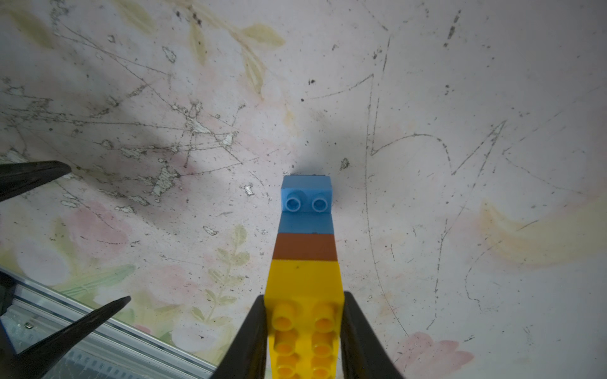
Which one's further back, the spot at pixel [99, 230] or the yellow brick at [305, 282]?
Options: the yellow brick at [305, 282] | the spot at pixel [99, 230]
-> the spot at pixel [99, 230]
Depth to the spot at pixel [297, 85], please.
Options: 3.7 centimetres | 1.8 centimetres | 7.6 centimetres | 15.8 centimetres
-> 15.8 centimetres
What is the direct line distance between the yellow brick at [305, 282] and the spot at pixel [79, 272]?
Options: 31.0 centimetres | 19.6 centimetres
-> 31.0 centimetres
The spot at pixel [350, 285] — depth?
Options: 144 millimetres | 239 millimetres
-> 239 millimetres
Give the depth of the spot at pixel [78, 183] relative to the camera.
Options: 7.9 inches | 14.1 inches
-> 7.9 inches
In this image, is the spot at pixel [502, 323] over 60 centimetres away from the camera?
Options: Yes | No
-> No
